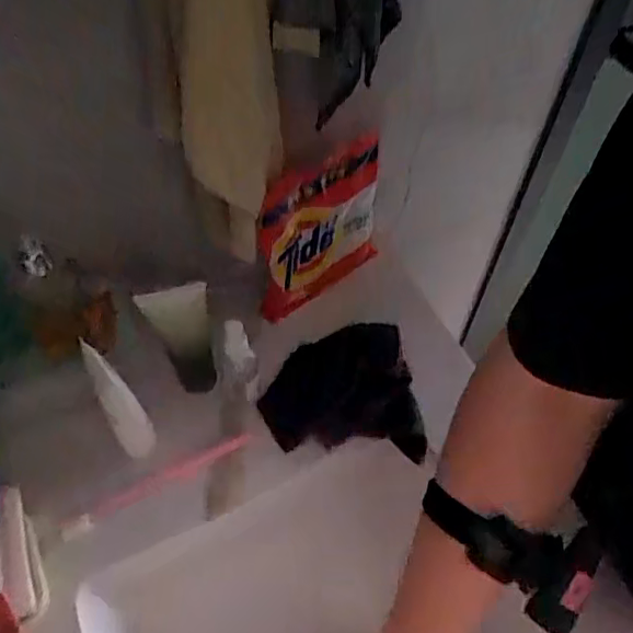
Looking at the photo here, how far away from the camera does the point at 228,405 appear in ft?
2.208

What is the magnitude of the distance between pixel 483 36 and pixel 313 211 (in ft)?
0.880

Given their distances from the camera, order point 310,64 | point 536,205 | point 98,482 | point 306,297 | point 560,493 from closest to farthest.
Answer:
point 560,493
point 310,64
point 98,482
point 306,297
point 536,205

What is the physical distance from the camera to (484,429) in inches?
16.74

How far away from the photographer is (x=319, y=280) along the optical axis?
2.324ft

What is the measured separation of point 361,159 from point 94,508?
44.5 cm

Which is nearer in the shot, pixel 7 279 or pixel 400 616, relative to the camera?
pixel 400 616

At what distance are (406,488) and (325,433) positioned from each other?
95mm

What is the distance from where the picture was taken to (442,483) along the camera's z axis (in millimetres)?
440

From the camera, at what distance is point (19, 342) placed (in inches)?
22.24

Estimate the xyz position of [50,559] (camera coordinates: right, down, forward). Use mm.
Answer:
(-229, 209, 539)

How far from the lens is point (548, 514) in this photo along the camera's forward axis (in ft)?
1.369

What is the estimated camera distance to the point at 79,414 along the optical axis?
24.34 inches

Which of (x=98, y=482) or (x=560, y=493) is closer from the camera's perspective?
(x=560, y=493)

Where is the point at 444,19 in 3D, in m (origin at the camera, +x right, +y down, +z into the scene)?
(0.114, -0.265, 0.558)

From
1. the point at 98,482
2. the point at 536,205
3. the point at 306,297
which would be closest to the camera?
the point at 98,482

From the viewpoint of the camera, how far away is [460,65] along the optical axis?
0.689 metres

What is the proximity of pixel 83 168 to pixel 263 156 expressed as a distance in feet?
0.771

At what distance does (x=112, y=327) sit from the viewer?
59.4 centimetres

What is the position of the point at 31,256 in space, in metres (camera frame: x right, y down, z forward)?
(-0.221, -0.046, 0.484)

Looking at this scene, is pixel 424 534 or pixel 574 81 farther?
pixel 574 81

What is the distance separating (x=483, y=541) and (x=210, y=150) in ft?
1.348

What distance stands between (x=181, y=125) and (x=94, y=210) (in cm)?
23.9
